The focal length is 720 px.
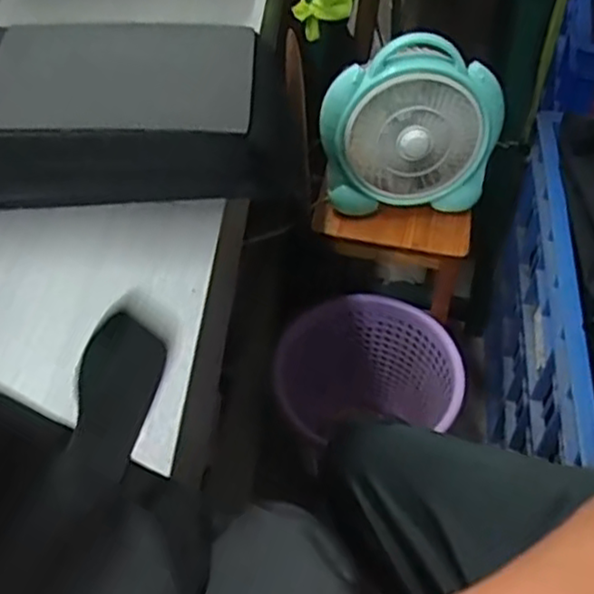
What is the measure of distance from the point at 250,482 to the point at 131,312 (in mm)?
783

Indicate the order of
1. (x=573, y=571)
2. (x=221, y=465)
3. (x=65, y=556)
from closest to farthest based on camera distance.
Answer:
1. (x=65, y=556)
2. (x=573, y=571)
3. (x=221, y=465)

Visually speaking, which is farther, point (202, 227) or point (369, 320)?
point (369, 320)

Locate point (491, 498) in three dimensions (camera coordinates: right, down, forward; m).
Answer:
(0.151, 0.156, 0.563)

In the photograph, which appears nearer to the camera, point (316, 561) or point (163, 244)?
point (316, 561)

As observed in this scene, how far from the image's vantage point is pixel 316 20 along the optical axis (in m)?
0.96

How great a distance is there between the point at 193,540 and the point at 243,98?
0.38 meters

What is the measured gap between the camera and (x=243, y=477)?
42.08 inches

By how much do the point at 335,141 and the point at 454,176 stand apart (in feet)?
0.57

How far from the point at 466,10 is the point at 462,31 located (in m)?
0.08

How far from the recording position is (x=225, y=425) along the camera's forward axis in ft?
3.61

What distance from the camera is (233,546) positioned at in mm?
297

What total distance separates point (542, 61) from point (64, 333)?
3.913 feet

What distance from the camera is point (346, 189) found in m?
0.99

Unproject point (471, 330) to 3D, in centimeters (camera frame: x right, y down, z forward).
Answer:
(33.5, 6.4, 138.2)

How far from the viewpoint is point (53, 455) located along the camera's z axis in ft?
0.90

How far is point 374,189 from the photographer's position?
989mm

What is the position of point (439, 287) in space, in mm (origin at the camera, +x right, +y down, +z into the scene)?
(272, -19, 1368)

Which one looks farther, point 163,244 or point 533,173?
point 533,173

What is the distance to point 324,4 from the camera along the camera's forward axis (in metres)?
0.93

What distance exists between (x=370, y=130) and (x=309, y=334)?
352mm

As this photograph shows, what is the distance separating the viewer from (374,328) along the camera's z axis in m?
1.12

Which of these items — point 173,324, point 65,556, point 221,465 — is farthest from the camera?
point 221,465
